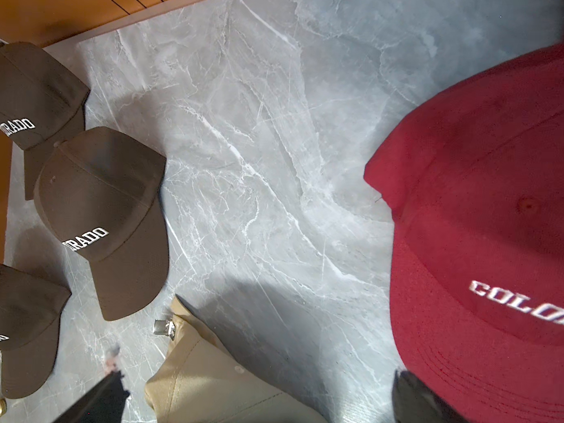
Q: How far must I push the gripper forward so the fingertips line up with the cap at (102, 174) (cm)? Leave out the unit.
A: 23.3
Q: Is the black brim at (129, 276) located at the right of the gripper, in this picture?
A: no
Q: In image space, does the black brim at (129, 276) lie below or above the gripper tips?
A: above
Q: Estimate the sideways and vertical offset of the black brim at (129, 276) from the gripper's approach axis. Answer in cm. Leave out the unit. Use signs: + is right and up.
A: (-16.9, -11.9)
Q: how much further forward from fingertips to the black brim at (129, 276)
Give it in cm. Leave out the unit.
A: 22.9
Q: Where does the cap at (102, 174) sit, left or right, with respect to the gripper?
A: left
